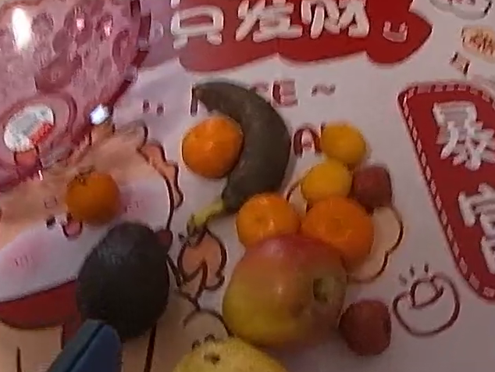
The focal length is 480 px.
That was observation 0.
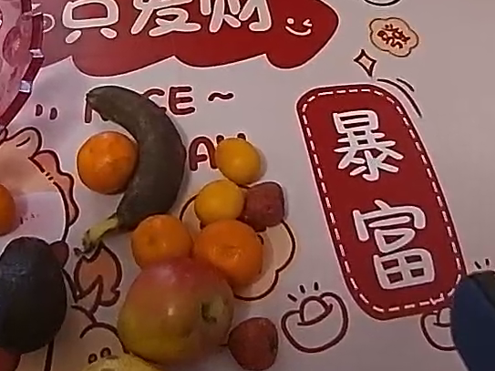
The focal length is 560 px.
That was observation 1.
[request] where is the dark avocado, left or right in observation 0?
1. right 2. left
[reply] 2.
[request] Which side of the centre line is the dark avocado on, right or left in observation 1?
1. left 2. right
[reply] 1.
